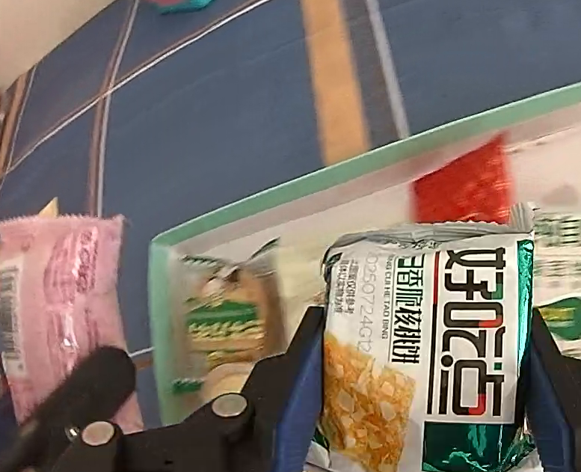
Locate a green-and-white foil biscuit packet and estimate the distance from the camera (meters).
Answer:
[428,358], 0.097 meters

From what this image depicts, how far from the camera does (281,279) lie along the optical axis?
0.219m

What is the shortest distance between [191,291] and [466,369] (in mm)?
173

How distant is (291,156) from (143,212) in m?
0.116

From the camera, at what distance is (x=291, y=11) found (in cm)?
29.5

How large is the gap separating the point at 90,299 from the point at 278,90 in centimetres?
18.5

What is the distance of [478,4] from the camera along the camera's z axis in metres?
0.226

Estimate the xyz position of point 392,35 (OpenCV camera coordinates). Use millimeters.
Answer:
(56, -119, 249)

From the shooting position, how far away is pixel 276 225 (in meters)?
0.241

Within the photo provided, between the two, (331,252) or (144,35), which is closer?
(331,252)

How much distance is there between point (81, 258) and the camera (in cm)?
14.2

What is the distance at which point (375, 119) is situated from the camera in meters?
0.239

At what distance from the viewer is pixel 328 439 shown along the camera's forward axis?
104 millimetres

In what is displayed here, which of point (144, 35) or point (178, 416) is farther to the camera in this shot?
point (144, 35)

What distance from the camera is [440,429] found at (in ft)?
0.303

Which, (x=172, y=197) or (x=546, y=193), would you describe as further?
(x=172, y=197)

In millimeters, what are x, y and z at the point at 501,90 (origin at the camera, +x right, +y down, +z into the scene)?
(105, -74, 207)

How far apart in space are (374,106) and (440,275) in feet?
0.531
